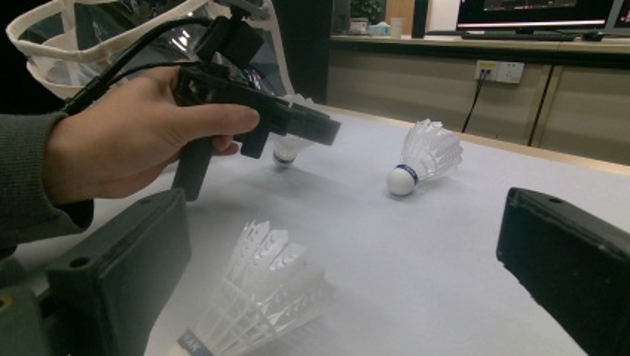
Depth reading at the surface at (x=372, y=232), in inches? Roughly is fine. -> 10
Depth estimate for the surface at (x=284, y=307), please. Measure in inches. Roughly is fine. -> 6
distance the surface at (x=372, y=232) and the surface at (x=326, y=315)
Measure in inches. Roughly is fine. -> 3
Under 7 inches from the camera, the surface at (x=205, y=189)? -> no
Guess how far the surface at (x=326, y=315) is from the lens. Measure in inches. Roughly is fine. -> 7
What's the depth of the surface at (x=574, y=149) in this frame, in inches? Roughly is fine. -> 47
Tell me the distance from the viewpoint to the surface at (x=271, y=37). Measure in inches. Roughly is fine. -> 16
